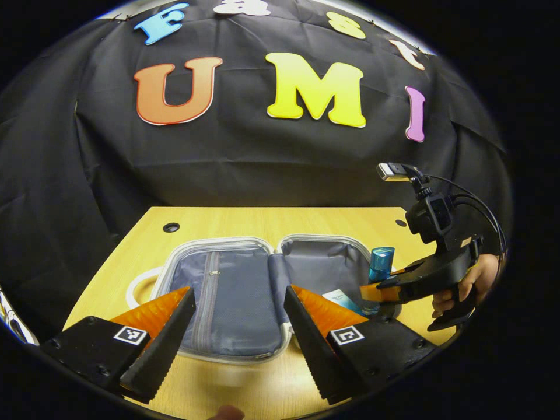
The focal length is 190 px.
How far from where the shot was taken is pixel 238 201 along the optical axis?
2.083 ft

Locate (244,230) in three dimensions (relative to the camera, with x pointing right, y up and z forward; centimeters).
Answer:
(-10.2, -6.6, 52.7)

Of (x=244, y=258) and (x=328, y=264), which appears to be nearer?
(x=244, y=258)

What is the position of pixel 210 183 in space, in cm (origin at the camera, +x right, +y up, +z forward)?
(-22.7, 10.2, 58.4)

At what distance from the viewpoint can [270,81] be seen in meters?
0.462

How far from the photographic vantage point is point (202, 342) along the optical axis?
0.582 ft

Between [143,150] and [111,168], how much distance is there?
17.1 centimetres

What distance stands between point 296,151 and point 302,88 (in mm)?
245

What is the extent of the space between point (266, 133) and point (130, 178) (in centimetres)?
51.5

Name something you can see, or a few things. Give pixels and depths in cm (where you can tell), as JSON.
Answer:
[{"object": "blue tube", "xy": [342, 300]}, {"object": "bottle", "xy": [381, 262]}, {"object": "small white suitcase", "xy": [216, 240], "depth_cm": 36.4}]

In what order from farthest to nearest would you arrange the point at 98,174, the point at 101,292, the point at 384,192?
the point at 384,192, the point at 98,174, the point at 101,292

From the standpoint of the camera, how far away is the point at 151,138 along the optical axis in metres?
0.467

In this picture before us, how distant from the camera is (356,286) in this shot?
13.89 inches

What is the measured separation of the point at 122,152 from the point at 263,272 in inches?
25.28

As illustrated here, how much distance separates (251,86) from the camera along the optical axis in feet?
1.516

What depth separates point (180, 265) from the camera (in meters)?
0.302

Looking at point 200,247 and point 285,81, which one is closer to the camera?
point 200,247

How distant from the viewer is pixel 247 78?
0.447 m
